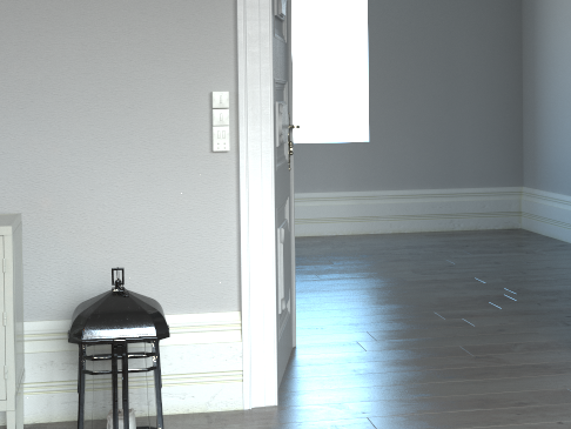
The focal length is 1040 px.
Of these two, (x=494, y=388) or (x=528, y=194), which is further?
(x=528, y=194)

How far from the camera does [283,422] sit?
3.73 metres

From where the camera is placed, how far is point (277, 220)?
4270 millimetres

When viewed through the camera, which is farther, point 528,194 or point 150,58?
point 528,194

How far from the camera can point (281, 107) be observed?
422 cm

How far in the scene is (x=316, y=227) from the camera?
8.66 meters

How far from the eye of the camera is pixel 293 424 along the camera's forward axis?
370 centimetres

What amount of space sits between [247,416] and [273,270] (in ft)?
1.73

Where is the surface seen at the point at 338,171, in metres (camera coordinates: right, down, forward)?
(0.45, -0.36, 8.68)

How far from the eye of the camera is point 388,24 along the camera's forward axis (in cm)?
862

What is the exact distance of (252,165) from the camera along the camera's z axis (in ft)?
12.5

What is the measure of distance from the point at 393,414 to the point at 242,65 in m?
1.37

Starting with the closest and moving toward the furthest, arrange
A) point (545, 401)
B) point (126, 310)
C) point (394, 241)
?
1. point (126, 310)
2. point (545, 401)
3. point (394, 241)

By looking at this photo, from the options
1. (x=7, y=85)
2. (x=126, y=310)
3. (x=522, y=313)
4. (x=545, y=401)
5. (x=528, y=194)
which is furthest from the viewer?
(x=528, y=194)

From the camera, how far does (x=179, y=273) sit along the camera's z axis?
3.83 metres

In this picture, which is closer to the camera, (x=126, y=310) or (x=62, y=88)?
(x=126, y=310)

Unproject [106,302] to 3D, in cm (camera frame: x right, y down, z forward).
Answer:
(-57, 28, 333)

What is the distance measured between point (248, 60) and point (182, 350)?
1.08m

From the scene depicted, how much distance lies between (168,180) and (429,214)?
5286mm

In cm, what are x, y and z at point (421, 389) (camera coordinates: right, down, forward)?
(53, 67, 411)

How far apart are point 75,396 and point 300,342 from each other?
1405 millimetres

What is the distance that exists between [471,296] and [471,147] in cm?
313

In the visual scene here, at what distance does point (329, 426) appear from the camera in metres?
3.68
